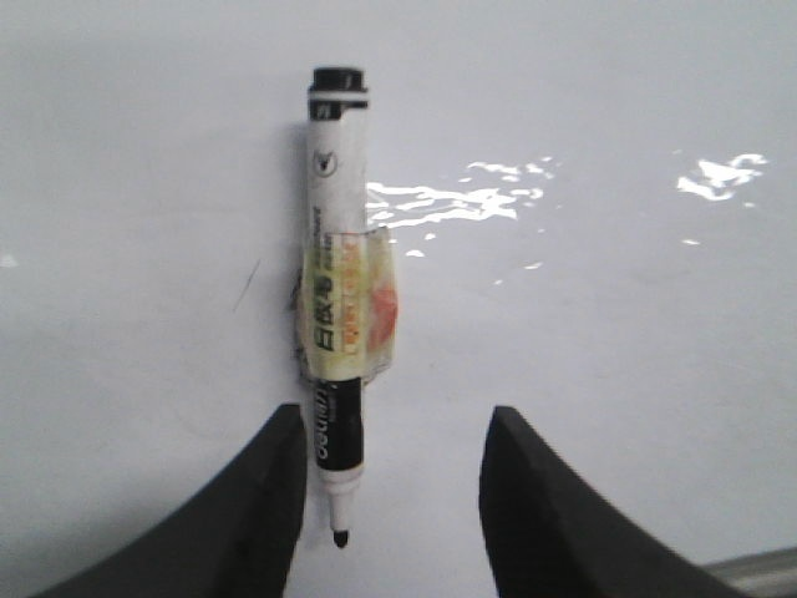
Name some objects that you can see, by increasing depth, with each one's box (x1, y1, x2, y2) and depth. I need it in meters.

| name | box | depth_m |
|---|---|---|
| white marker pen | [303, 67, 370, 548] | 0.160 |
| small plastic packet | [296, 227, 397, 382] | 0.162 |

